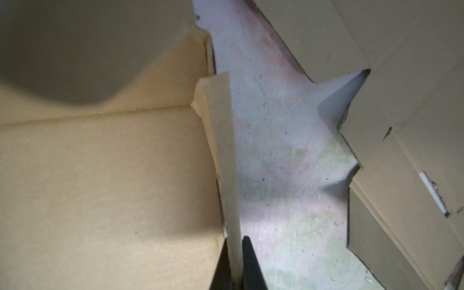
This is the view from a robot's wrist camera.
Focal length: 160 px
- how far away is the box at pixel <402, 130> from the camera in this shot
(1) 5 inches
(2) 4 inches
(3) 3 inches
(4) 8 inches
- (1)
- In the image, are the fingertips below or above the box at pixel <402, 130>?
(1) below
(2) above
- (1)
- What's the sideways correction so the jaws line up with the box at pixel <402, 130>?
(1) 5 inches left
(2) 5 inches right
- (2)
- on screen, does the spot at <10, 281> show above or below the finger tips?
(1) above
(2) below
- (2)
